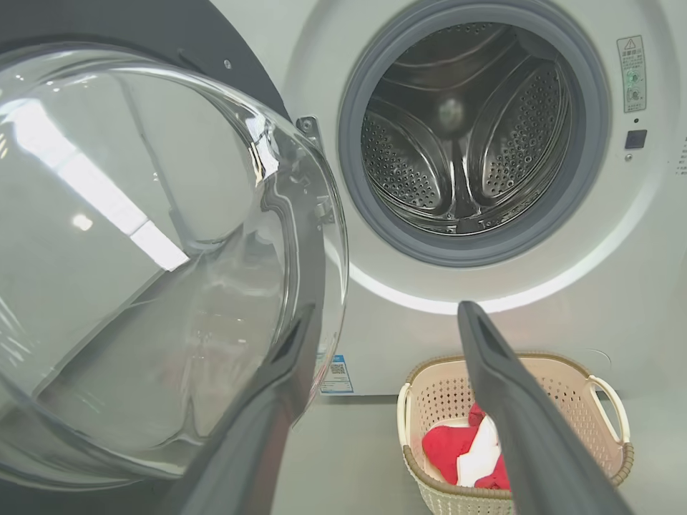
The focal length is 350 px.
How far does the door located at (119, 250) lie from the point of view of this shot? Say it as you would aloud. Answer: one hundred eighty-six millimetres
How far is the spot at pixel (330, 484) from where the picture was taken? Say it as you would aloud. Answer: five hundred thirty-seven millimetres
does the spot at pixel (667, 339) sit further than 400 millimetres away from the lens Answer: yes
How far does the spot at pixel (293, 476) lie from the point of view of this shot? Say it as you would aloud. Answer: five hundred sixty-one millimetres
Tell me the distance from the camera to the spot at pixel (678, 405). Say it as you would aloud. Answer: five hundred thirteen millimetres
Roughly how far is the spot at pixel (1, 79) from the door located at (119, 250) in the actual scene? Say it as you would aloud. Answer: eighty-five millimetres
Find which of the spot at pixel (635, 300) and the spot at pixel (1, 79) lies farther from the camera. Answer: the spot at pixel (635, 300)
